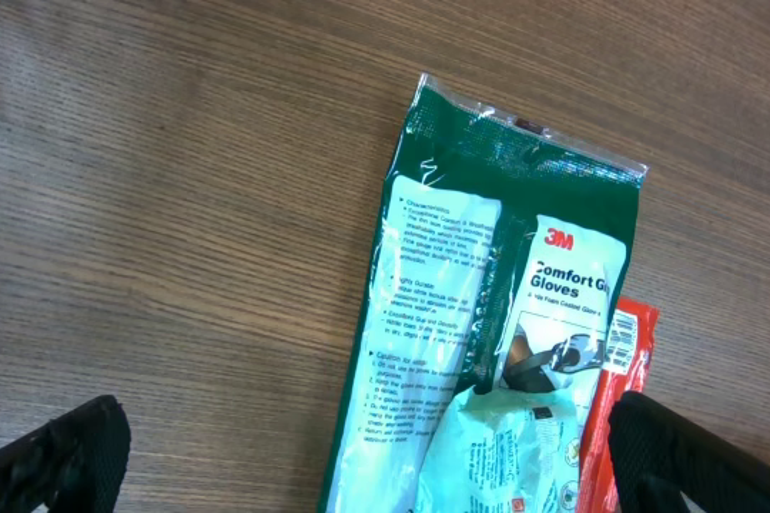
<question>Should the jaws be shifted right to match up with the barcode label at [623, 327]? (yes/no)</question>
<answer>yes</answer>
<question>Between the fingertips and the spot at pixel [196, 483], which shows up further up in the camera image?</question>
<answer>the fingertips</answer>
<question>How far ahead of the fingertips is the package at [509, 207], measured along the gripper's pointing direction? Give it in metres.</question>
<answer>~0.131 m</answer>
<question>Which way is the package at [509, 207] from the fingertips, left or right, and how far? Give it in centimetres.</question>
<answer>right 6.3 cm</answer>
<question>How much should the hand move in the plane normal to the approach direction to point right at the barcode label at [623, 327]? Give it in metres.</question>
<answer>right 0.130 m, then down 0.065 m</answer>
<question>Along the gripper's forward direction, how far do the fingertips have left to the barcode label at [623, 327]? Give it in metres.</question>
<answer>~0.128 m</answer>
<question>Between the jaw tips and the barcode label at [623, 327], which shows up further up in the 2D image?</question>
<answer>the barcode label at [623, 327]</answer>
